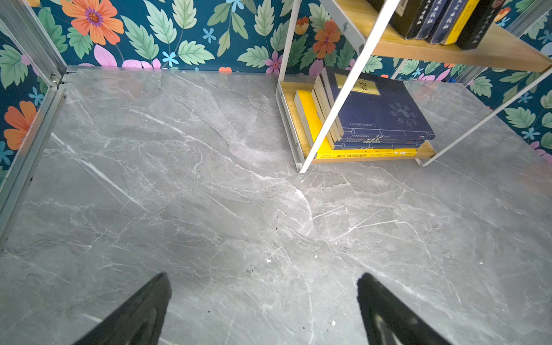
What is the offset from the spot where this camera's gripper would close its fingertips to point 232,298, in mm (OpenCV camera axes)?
(-41, 89, 136)

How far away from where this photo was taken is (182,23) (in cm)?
38.9

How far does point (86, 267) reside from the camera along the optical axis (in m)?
0.22

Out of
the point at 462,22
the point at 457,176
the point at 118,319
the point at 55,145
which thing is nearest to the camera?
the point at 118,319

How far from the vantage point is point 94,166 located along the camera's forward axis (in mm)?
285

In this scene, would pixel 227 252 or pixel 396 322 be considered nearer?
pixel 396 322

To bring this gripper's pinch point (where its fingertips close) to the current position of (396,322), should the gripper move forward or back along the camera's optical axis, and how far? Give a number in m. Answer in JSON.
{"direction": "back", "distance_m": 0.028}

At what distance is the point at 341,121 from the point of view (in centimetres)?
30.0

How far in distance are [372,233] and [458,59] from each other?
23.3 centimetres

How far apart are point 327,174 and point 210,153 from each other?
0.691ft

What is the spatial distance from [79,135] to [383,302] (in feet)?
1.41

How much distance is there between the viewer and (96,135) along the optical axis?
0.31 meters

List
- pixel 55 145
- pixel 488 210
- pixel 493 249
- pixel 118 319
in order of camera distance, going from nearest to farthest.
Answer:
pixel 118 319 → pixel 55 145 → pixel 493 249 → pixel 488 210

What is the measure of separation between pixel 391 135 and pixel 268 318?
31.1cm

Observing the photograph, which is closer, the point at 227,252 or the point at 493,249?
the point at 227,252

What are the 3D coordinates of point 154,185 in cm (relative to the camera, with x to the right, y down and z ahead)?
(-16.6, 1.6, 28.6)

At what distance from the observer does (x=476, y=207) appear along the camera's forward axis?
1.245 feet

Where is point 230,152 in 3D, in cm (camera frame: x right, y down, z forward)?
(-6.5, -3.5, 34.2)

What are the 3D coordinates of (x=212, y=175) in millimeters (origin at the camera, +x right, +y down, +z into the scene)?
(-87, 3, 311)

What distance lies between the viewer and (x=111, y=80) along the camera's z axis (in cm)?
38.1

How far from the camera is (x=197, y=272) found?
0.782ft

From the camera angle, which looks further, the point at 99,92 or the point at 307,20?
the point at 307,20

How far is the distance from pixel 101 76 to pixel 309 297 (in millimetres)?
521

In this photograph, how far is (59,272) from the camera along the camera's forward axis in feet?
0.70

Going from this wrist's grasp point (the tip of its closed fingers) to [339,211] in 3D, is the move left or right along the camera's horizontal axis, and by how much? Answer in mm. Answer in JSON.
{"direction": "right", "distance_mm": 121}

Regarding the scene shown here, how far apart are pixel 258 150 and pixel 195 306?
0.23m

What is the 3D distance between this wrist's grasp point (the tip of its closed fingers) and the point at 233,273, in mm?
170
